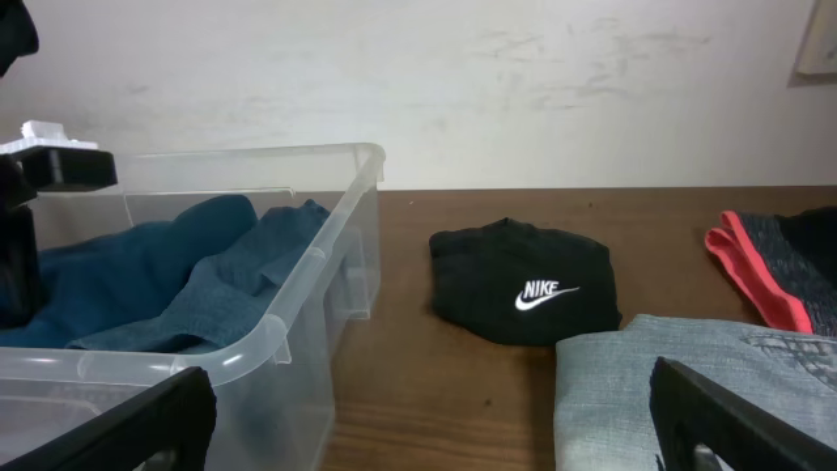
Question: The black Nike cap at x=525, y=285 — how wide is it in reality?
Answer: 15.4 centimeters

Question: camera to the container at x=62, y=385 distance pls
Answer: 16.9 centimeters

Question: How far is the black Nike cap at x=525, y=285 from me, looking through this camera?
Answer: 35.3 centimeters

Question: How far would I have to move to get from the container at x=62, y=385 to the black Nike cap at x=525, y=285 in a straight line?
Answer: 29.8 centimeters

